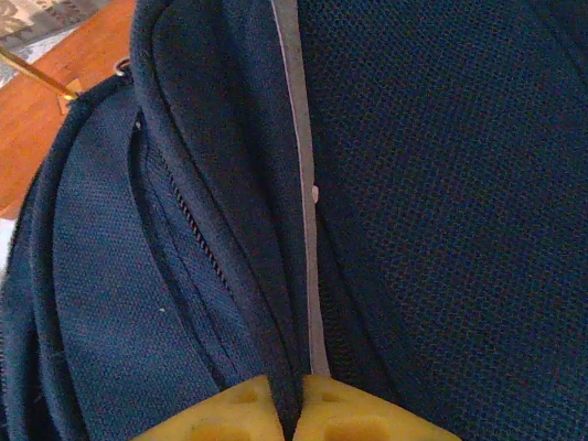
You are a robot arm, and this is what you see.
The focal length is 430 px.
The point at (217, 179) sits 8.3 cm from the camera.
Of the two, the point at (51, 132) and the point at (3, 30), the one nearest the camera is the point at (51, 132).
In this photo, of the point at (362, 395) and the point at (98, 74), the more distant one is the point at (98, 74).
